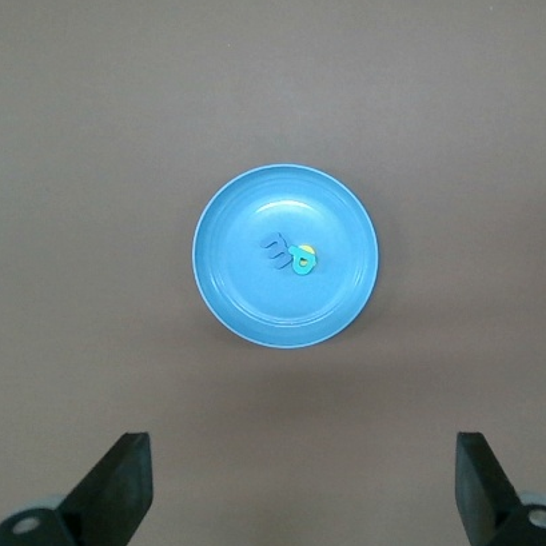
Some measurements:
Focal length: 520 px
> Checking: how far is the blue plate from my camera right now? (in cm)
~56.6 cm
> Measured side to side, is the blue plate larger than 43 cm?
no
